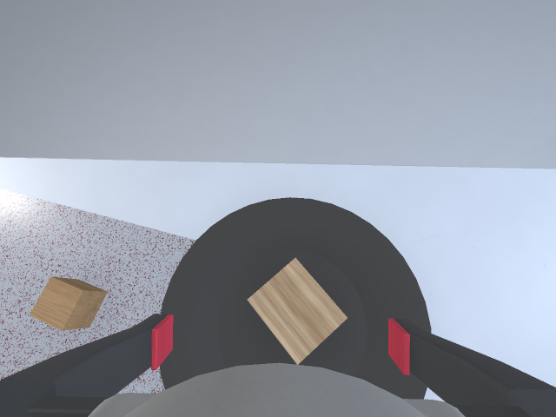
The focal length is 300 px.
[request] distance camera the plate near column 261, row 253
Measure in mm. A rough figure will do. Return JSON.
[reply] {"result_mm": 298}
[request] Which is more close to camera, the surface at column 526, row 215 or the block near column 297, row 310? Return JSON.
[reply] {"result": "block near column 297, row 310"}
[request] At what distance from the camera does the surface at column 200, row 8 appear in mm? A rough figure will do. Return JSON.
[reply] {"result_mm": 1375}
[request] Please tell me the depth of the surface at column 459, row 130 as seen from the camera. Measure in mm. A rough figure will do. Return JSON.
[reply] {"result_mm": 1108}
